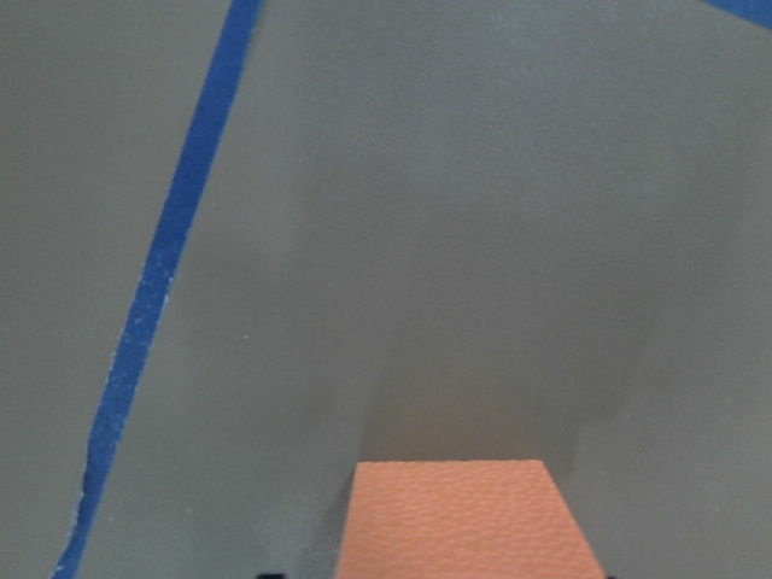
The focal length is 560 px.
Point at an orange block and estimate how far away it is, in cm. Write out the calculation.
Position in the image: (480, 519)
Edges: (348, 519), (573, 519)
Size in the image = 573 − 348 = 225 px
Actual size ≈ 5.8 cm
Depth = focal length × actual size / size in the image = 560 × 5.8 / 225 = 14.4 cm
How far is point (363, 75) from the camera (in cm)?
16.5
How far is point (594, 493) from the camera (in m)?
0.18
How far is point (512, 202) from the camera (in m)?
0.17
